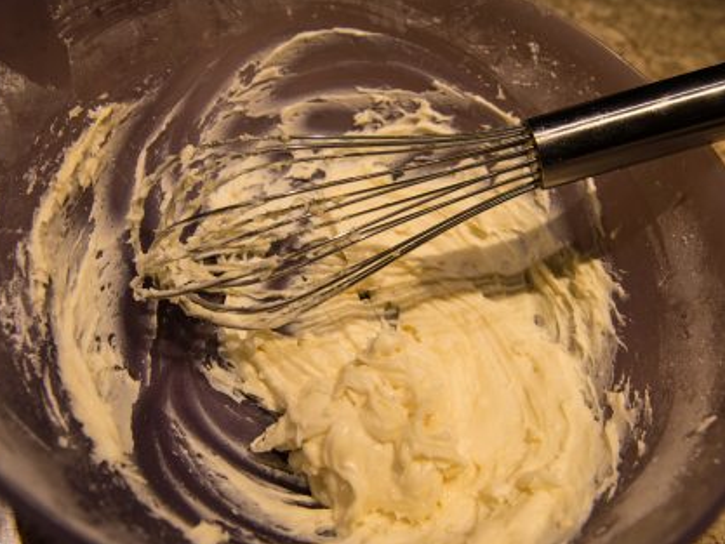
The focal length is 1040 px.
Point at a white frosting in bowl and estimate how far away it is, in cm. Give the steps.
Pixel: (359, 379)
Edges: (35, 233), (614, 484)
Size in the image = √((614 − 35)² + (484 − 233)²) = 631 px
Physical size ≈ 20.8 cm
Depth = focal length × physical size / size in the image = 1040 × 20.8 / 631 = 34.3 cm
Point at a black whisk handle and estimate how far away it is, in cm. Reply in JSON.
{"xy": [698, 108], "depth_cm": 32.4}
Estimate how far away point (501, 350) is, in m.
0.370
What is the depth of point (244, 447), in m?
0.345
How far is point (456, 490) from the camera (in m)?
0.327
